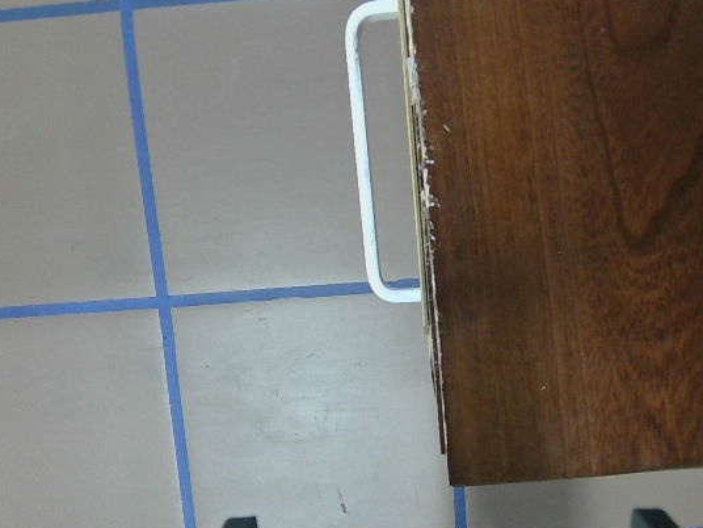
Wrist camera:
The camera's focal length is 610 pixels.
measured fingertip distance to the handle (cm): 27.9
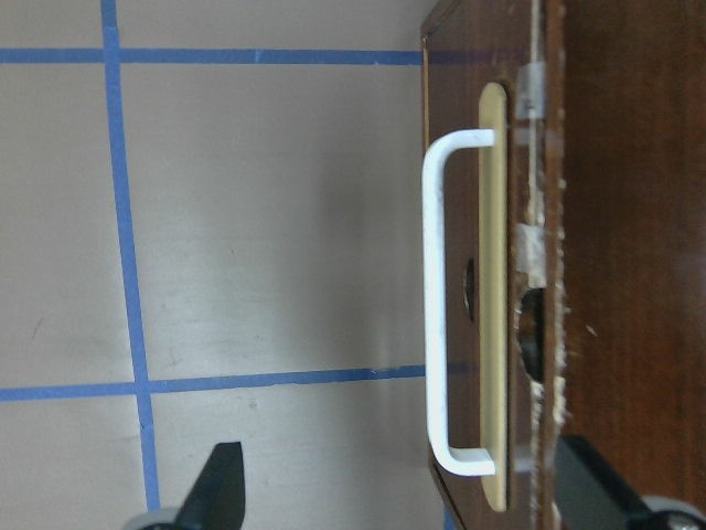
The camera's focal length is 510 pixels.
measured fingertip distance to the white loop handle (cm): 10.9
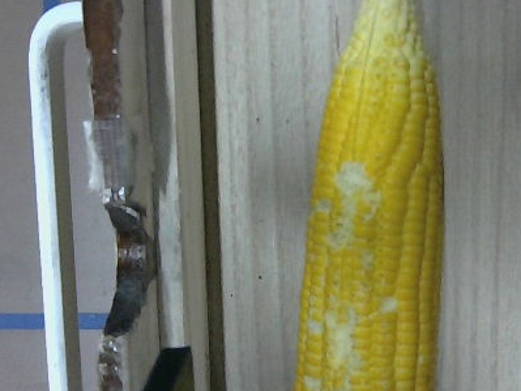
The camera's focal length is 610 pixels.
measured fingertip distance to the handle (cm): 15.1
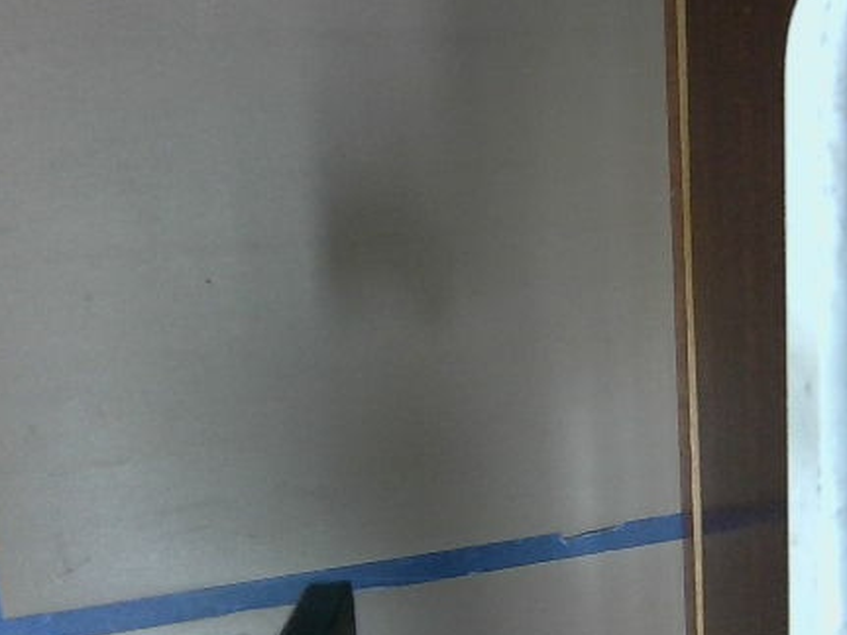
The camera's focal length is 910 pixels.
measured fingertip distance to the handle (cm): 10.5
